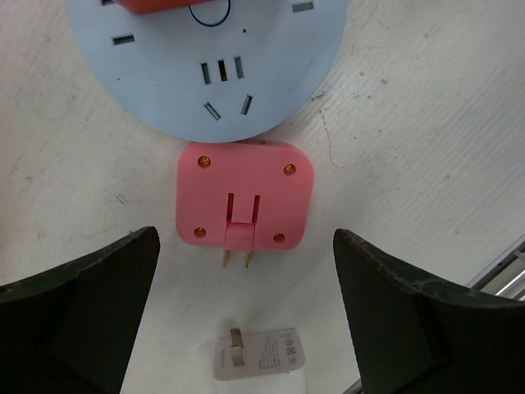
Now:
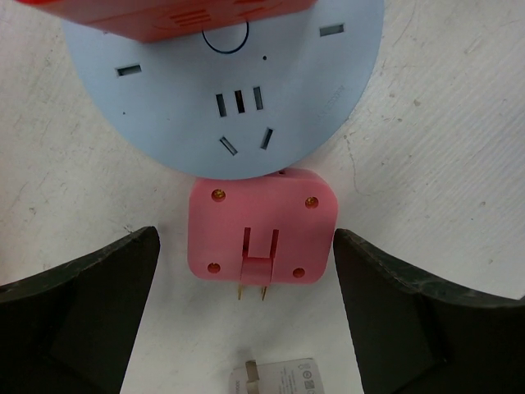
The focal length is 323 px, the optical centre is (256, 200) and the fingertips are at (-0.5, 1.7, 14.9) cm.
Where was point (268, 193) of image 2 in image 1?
[250, 160]
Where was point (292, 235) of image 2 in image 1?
[272, 202]
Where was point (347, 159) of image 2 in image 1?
[322, 133]
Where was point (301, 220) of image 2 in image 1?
[280, 186]
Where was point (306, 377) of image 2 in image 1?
[288, 344]
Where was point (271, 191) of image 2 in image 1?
[252, 159]
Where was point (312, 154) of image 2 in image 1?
[289, 124]
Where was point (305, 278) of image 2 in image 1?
[285, 244]
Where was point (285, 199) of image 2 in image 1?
[265, 166]
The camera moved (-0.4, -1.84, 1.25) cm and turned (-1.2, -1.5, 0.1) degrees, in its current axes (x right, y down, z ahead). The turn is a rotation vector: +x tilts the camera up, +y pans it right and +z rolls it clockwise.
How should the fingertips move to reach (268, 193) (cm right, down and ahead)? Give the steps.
In image 1: (250, 160)
Lens distortion: small
Corrected for the turn = (250, 160) rotated by (1.2, 1.5, -0.1) degrees = (258, 153)
Parallax in y = 153 − 193 = -40 px
Pixels from centre = 153 − 200 = -47 px
Depth = (focal length × move down − pixels from centre × move ahead) / parallax = (323 × (-1.84) − (-47) × 1.25) / (-40) = (-594.32 − (-58.75)) / (-40) = -535.57 / (-40) = 13.4 cm
Right of the camera = (x − centre x) × depth / focal length = (268 − 256) × 13.4 / 323 = 0.5 cm
Down from the camera = (y − centre y) × depth / focal length = (193 − 200) × 13.4 / 323 = -0.3 cm
Offset = (right, down, depth) − fingertips = (0.5, -0.3, 13.4) − (-0.5, 1.7, 14.9) = (1.0, -2.0, -1.5) cm
Between the fingers? no
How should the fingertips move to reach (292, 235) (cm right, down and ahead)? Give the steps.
In image 1: (272, 202)
Lens distortion: small
Corrected for the turn = (272, 202) rotated by (1.2, 1.5, -0.1) degrees = (280, 195)
Parallax in y = 195 − 235 = -40 px
Pixels from centre = 195 − 200 = -5 px
Depth = (focal length × move down − pixels from centre × move ahead) / parallax = (323 × (-1.84) − (-5) × 1.25) / (-40) = (-594.32 − (-6.25)) / (-40) = -588.07 / (-40) = 14.7 cm
Right of the camera = (x − centre x) × depth / focal length = (292 − 256) × 14.7 / 323 = 1.6 cm
Down from the camera = (y − centre y) × depth / focal length = (235 − 200) × 14.7 / 323 = 1.6 cm
Offset = (right, down, depth) − fingertips = (1.6, 1.6, 14.7) − (-0.5, 1.7, 14.9) = (2.1, -0.1, -0.2) cm
Between the fingers? maybe
